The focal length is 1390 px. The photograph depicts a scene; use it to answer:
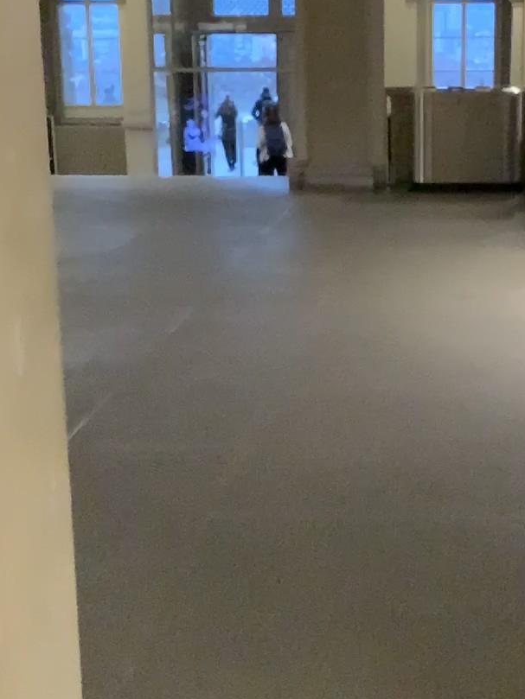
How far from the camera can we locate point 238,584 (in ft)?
13.2

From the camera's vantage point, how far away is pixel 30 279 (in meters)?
2.40

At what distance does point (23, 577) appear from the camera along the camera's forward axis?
7.72 feet

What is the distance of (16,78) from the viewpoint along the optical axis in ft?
7.73

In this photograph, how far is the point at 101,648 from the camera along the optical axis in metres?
3.62

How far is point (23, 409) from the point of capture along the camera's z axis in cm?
239
